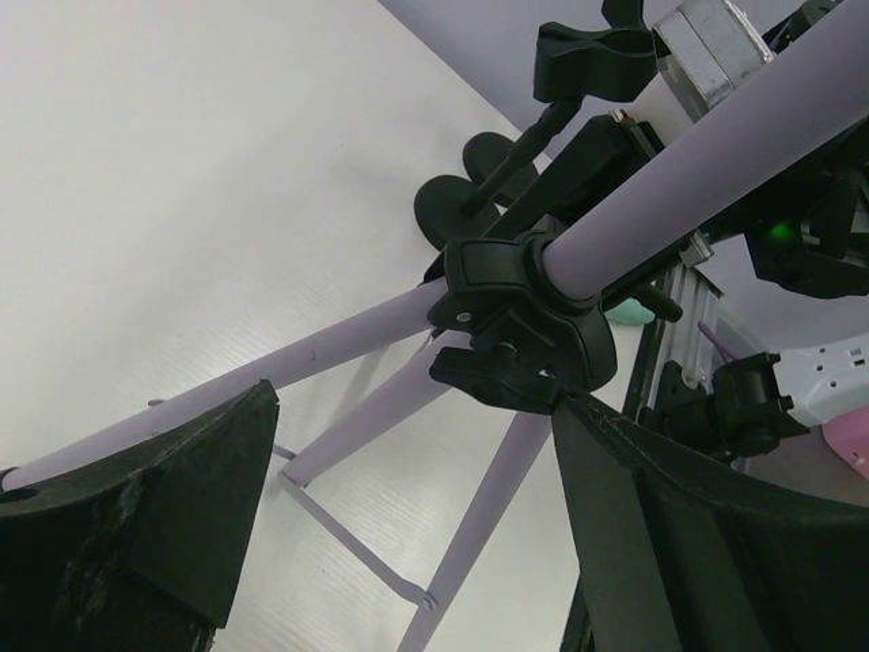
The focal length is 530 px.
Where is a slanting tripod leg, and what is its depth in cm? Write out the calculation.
Pixel: (409, 390)
Edge pixels: (368, 396), (391, 427)
Apparent size = √((391 - 368)² + (427 - 396)²) = 39 px
Actual size ≈ 1.8 cm
Distance from the camera = focal length · actual size / apparent size = 530 · 1.8 / 39 = 24.5 cm
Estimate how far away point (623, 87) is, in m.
0.412
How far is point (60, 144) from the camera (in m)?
0.402
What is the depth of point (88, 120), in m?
0.421
